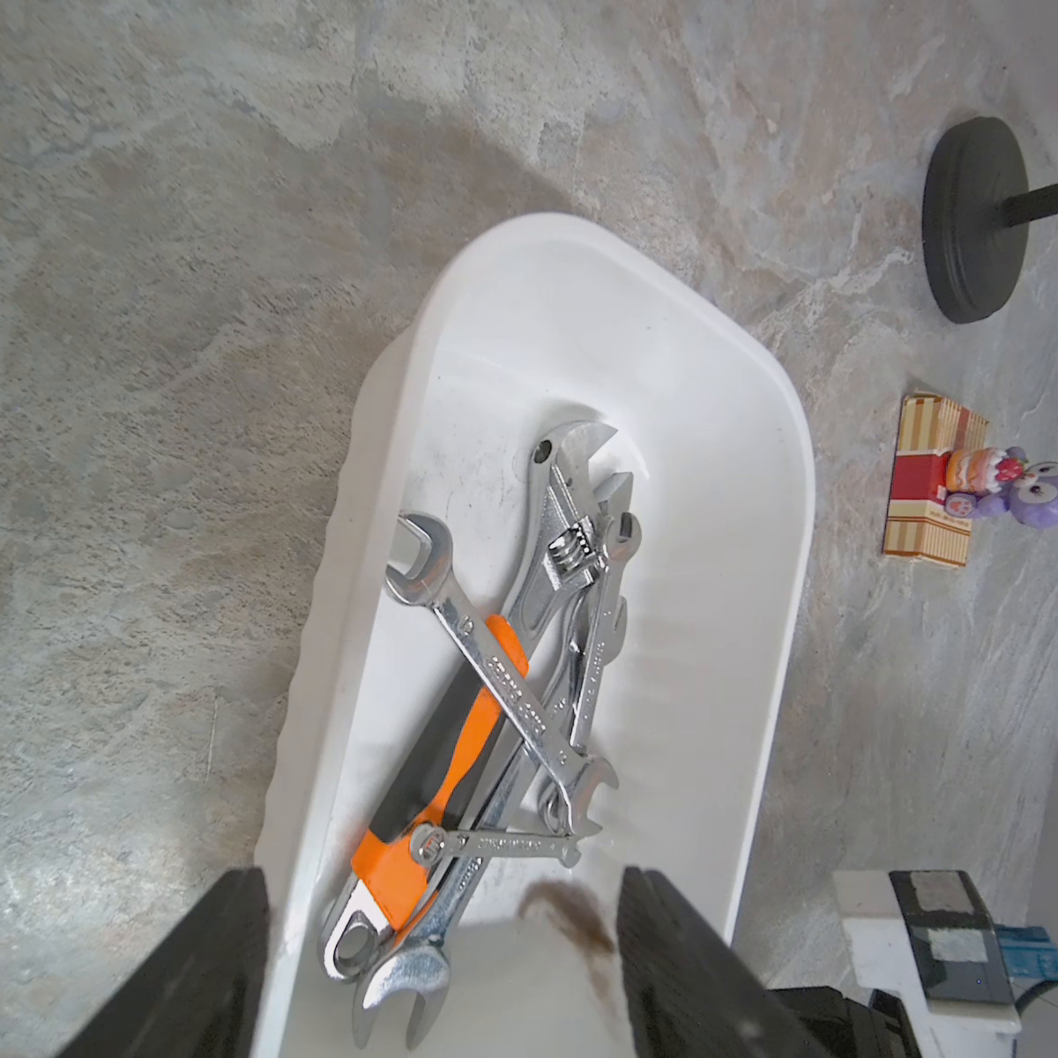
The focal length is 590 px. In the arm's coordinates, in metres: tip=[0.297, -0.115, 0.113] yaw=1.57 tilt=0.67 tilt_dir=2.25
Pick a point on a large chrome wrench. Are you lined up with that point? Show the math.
Large chrome wrench: pixel (427, 585)
Where the gripper would land if lowered straight down: (276, 705)
Error right in the picture ≈ 0.045 m
Error up in the picture ≈ 0.033 m
Picture right, in the arm's axes = (cos(yaw), sin(yaw)) = (cos(1.57), sin(1.57)) = (0.001, 1.000)
Picture up, in the arm's axes = (-sin(yaw), cos(yaw)) = (-1.000, 0.001)
Move = error right × picture right + error up × picture up = 0.045 × (0.001, 1.000) + 0.033 × (-1.000, 0.001) = (-0.033, 0.045) m
Goal = tip + move = (0.297, -0.115) + (-0.033, 0.045) = (0.264, -0.070) m
Length of the move = √((-0.033)² + 0.045²) = 0.056 m
Lined up (within 0.02 m)? 0.056 ≥ 0.02, so no
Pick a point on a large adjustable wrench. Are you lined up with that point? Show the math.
Large adjustable wrench: pixel (444, 777)
Where the gripper would land if lowered straight down: (276, 705)
Error right in the picture ≈ 0.051 m
Error up in the picture ≈ -0.028 m
Picture right, in the arm's axes = (cos(yaw), sin(yaw)) = (cos(1.57), sin(1.57)) = (0.001, 1.000)
Picture up, in the arm's axes = (-sin(yaw), cos(yaw)) = (-1.000, 0.001)
Move = error right × picture right + error up × picture up = 0.051 × (0.001, 1.000) + (-0.028) × (-1.000, 0.001) = (0.028, 0.051) m
Goal = tip + move = (0.297, -0.115) + (0.028, 0.051) = (0.325, -0.064) m
Length of the move = √(0.028² + 0.051²) = 0.058 m
Lined up (within 0.02 m)? 0.058 ≥ 0.02, so no
